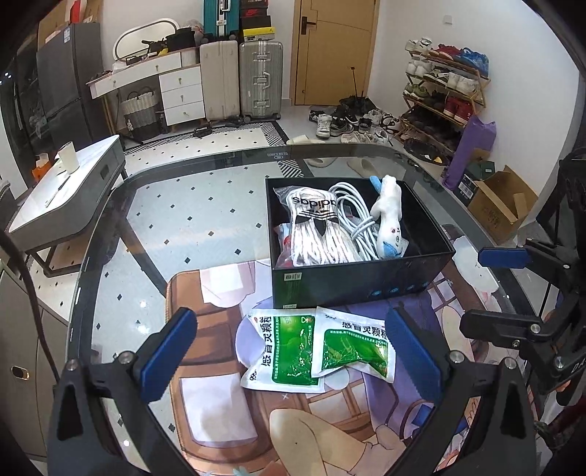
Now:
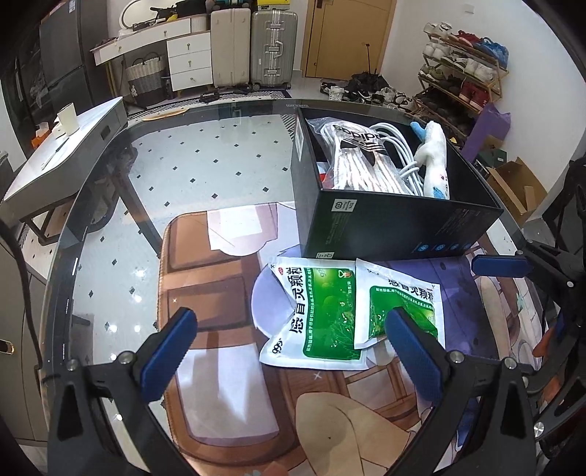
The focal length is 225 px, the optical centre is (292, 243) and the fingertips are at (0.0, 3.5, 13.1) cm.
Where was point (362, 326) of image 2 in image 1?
[317, 361]
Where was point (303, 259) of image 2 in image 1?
[273, 309]
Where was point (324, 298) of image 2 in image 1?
[288, 340]
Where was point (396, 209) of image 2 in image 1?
[340, 272]
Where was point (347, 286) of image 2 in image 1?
[308, 329]
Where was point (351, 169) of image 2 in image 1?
[303, 242]
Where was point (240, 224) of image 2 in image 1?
[225, 281]
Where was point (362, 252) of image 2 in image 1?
[321, 301]
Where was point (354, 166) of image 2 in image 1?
[307, 238]
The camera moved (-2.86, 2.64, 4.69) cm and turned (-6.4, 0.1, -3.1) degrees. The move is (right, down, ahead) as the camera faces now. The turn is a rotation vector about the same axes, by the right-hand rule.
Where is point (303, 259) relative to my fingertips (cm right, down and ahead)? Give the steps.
Match in image 1: (273, 309)
Lens distortion: small
With the camera's turn undone = (273, 309) rotated by (6.4, -0.1, 3.1) degrees = (270, 281)
Shift in x = 270 - 303 = -33 px
Pixels from centre = 270 - 292 = -22 px
Depth = (focal length * move right - pixels from centre * move ahead) / shift = (225 * (-2.86) - (-22) * 4.69) / (-33) = (-643.5 - (-103.18)) / (-33) = -540.32 / (-33) = 16.4 cm
Right of the camera = (x - centre x) * depth / focal length = (303 - 292) * 16.4 / 225 = 0.8 cm
Down from the camera = (y - centre y) * depth / focal length = (259 - 243) * 16.4 / 225 = 1.2 cm
Offset = (right, down, depth) - fingertips = (0.8, 1.2, 16.4) - (0.0, 3.5, 13.1) = (0.8, -2.3, 3.3) cm
Would closing now pinch that exact spot? no
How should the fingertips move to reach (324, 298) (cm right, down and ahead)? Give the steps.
Match in image 1: (288, 340)
Lens distortion: small
With the camera's turn undone = (288, 340) rotated by (6.4, -0.1, 3.1) degrees = (283, 311)
Shift in x = 283 - 324 = -41 px
Pixels from centre = 283 - 292 = -9 px
Depth = (focal length * move right - pixels from centre * move ahead) / shift = (225 * (-2.86) - (-9) * 4.69) / (-41) = (-643.5 - (-42.21)) / (-41) = -601.29 / (-41) = 14.7 cm
Right of the camera ~ 2.2 cm
Down from the camera ~ 3.7 cm
Offset = (right, down, depth) - fingertips = (2.2, 3.7, 14.7) - (0.0, 3.5, 13.1) = (2.2, 0.2, 1.6) cm
Would closing now pinch that exact spot? no
